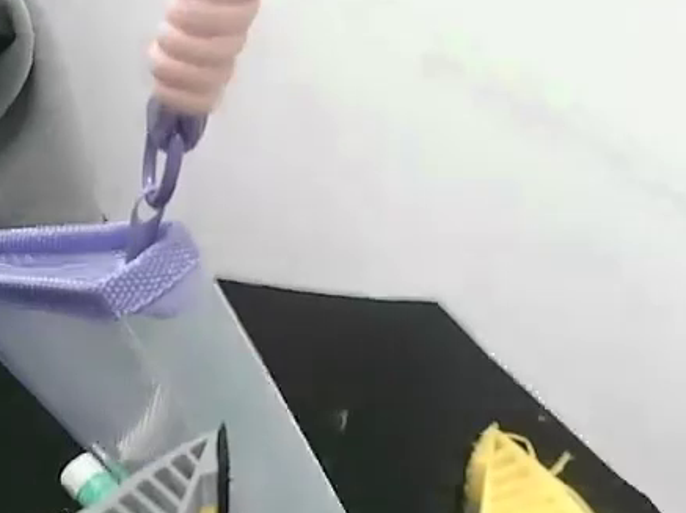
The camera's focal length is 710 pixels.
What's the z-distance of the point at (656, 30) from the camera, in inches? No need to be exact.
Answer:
Roughly 25 in
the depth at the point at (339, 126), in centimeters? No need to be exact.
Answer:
Roughly 87 cm
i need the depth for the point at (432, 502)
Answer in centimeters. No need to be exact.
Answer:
Roughly 47 cm
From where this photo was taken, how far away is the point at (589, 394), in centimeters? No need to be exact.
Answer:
Roughly 65 cm
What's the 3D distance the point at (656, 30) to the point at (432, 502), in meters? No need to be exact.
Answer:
Roughly 0.44 m
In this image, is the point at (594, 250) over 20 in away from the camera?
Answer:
Yes
